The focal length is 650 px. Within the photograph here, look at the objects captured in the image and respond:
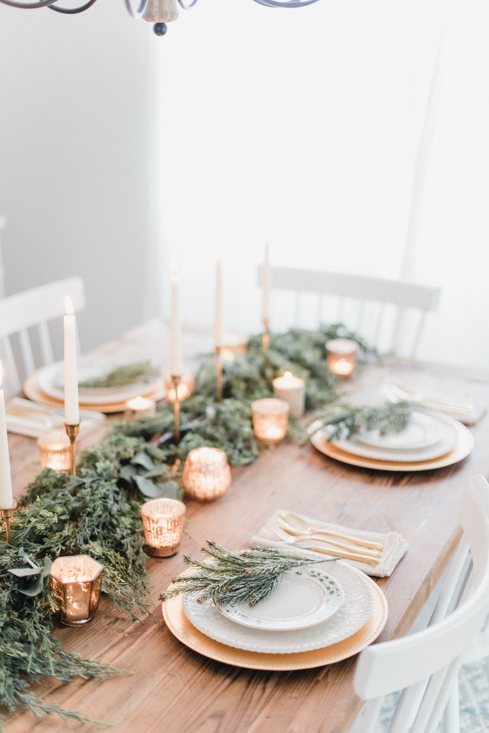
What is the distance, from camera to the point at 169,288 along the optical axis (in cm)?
355

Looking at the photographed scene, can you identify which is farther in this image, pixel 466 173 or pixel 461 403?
pixel 466 173

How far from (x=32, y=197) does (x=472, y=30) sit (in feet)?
6.66

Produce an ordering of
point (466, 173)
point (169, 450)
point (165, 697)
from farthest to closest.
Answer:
1. point (466, 173)
2. point (169, 450)
3. point (165, 697)

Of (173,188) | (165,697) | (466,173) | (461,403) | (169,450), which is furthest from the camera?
(173,188)

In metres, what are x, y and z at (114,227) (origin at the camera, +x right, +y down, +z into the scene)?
(-0.68, -0.73, 3.42)

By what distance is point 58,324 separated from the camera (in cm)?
331

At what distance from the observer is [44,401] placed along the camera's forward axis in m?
1.57

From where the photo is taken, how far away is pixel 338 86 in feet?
9.55

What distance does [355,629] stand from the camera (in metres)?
0.82

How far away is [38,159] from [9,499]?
248 cm

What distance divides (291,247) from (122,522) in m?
2.38

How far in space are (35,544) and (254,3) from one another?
2976mm

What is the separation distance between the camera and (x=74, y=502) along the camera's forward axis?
999 mm

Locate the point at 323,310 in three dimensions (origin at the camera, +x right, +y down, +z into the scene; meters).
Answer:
(0.39, -0.28, 3.19)

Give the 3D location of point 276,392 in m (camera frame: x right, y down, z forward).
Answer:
(0.08, 0.06, 1.55)

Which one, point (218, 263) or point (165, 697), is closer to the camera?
point (165, 697)

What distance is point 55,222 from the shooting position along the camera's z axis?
3154 mm

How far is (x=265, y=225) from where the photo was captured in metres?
3.24

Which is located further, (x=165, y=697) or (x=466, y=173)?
(x=466, y=173)

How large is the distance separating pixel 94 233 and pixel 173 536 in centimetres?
259

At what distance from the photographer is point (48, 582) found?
0.85 m

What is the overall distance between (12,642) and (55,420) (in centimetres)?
73
